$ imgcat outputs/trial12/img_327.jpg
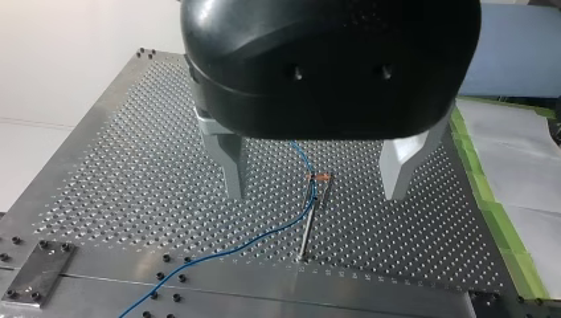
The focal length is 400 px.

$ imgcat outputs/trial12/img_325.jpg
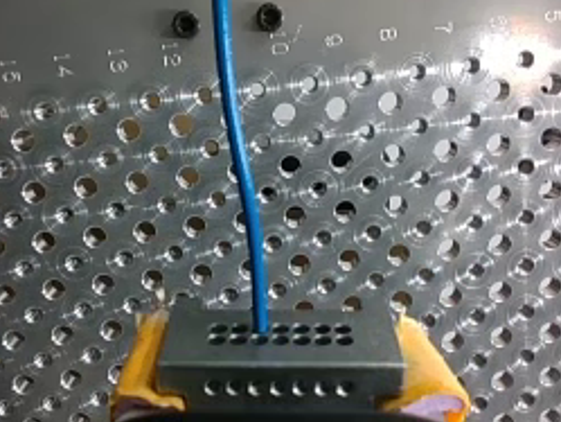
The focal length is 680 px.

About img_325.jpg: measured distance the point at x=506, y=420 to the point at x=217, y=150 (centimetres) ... 17.1
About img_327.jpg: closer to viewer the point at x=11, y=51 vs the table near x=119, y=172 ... table near x=119, y=172
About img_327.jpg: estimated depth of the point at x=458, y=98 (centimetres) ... 110.9
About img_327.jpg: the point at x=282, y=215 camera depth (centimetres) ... 67.7
